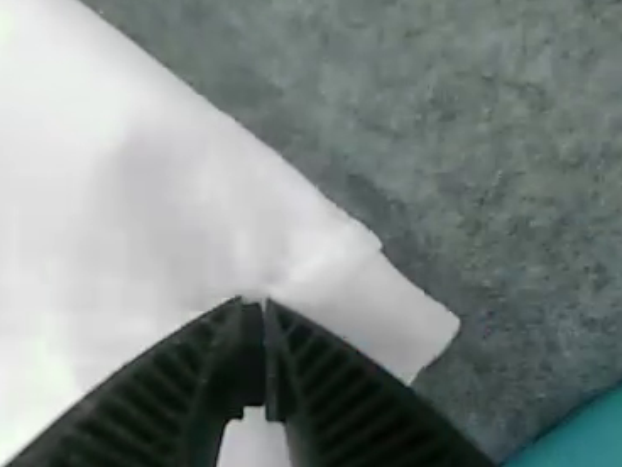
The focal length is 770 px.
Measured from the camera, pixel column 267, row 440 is 14.6cm away.
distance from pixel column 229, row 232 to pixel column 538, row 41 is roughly 5.8cm
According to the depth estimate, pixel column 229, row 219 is 12.8cm from the camera.
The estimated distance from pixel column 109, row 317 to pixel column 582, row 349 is 8.5cm.
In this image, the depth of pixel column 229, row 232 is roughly 12.9cm.
